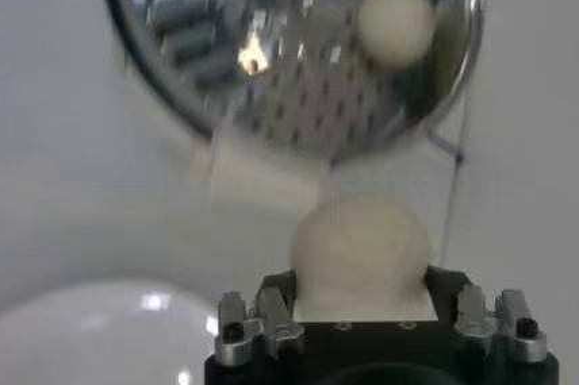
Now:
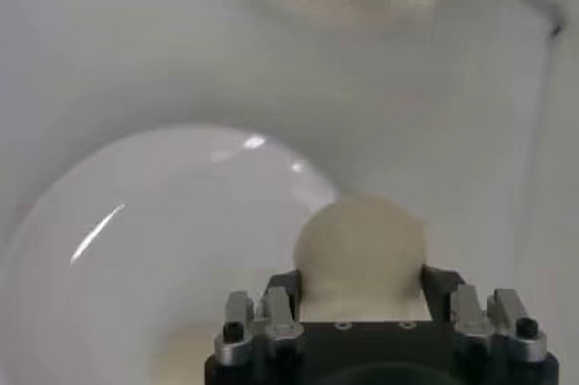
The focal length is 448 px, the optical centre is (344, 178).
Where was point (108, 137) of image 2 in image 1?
[0, 301]
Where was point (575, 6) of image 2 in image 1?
[473, 140]
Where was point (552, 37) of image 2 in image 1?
[456, 166]
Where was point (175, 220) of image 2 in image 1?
[67, 382]
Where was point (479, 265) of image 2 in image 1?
out of view
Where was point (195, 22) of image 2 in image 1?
[100, 181]
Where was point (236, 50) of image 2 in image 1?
[141, 205]
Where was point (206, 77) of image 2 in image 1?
[109, 233]
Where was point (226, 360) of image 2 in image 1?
on the gripper
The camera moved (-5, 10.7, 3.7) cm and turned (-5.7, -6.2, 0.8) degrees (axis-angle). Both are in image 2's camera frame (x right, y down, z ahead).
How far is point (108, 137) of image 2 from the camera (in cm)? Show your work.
Match in image 1: (0, 301)
Lens distortion: small
Without the rotation = (0, 301) rotated by (5.7, 6.2, -0.8) degrees = (79, 251)
Disparity in y = 251 - 137 = 114 px
Pixels from centre = 251 - 178 = 73 px
Depth = (focal length · move down - pixels from centre · move ahead) / disparity = (448 · 10.7 - 73 · 3.7) / 114 = (4793.6 - 270.1) / 114 = 4523.5 / 114 = 39.7 cm
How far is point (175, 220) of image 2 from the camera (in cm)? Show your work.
Match in image 1: (67, 382)
Lens distortion: small
Without the rotation = (67, 382) rotated by (5.7, 6.2, -0.8) degrees = (141, 324)
Disparity in y = 324 - 220 = 104 px
Pixels from centre = 324 - 178 = 146 px
Depth = (focal length · move down - pixels from centre · move ahead) / disparity = (448 · 10.7 - 146 · 3.7) / 104 = (4793.6 - 540.2) / 104 = 4253.4 / 104 = 40.9 cm
